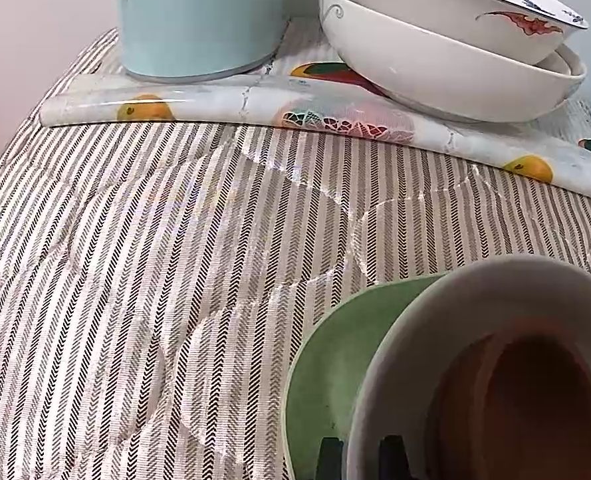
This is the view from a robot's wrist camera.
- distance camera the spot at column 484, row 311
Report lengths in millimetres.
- The spot at column 484, row 311 sits about 113 millimetres away.
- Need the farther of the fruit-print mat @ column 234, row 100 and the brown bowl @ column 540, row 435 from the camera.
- The fruit-print mat is farther.
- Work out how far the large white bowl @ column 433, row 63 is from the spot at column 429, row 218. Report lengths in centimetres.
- Approximately 8.8 centimetres.
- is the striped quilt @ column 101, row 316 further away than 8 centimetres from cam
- yes
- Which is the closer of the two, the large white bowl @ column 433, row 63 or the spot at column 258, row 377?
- The spot at column 258, row 377 is nearer.
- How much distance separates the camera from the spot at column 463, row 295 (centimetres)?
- It's 10.5 centimetres away.
